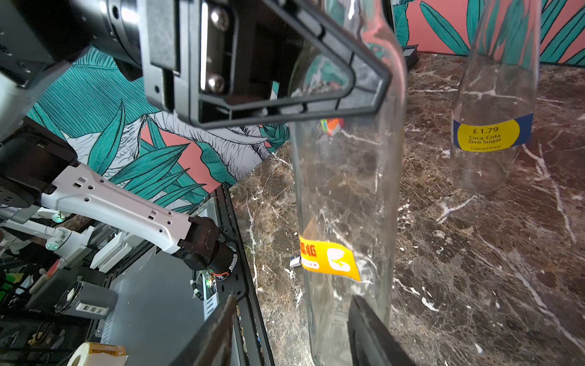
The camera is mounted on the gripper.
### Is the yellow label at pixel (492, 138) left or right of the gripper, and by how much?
Right: 0.243 metres

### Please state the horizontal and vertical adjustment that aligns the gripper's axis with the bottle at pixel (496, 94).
Right: 0.220 metres and up: 0.074 metres

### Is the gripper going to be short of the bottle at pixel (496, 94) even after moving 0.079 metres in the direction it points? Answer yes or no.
Yes

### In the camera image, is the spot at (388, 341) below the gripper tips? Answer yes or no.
Yes

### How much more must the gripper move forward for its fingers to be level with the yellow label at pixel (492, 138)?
Approx. 0.186 metres

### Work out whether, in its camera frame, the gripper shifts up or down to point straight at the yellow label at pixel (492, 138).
Up

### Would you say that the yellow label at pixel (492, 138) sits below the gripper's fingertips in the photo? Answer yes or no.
No

